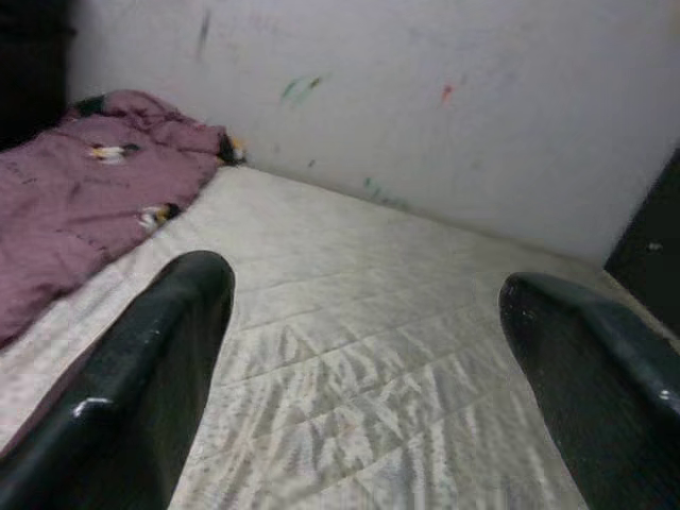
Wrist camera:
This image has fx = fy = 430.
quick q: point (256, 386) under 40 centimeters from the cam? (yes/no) no
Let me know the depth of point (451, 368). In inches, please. approximately 29.6 inches
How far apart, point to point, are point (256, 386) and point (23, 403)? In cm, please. approximately 26.3 centimeters
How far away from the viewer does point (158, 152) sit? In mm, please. approximately 1147 millimeters
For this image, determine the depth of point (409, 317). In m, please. approximately 0.858 meters
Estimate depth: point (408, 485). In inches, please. approximately 20.7 inches
